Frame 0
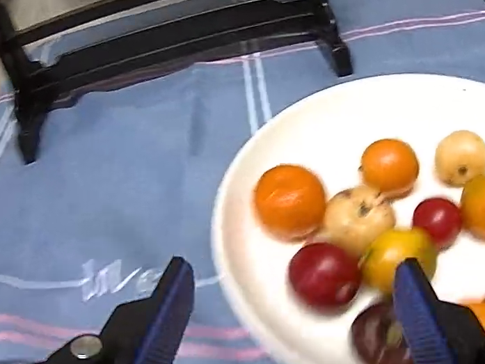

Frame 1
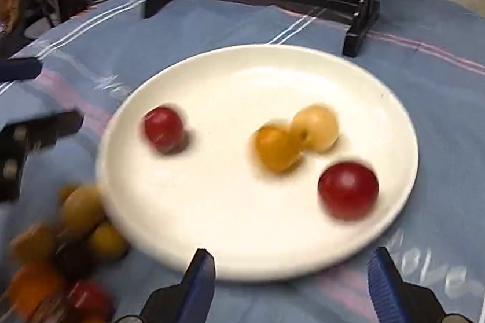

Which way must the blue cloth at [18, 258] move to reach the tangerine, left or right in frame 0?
right
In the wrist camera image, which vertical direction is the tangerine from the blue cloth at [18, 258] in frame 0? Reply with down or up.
up
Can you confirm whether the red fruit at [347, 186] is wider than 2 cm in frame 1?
yes
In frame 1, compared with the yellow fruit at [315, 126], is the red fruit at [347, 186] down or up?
down
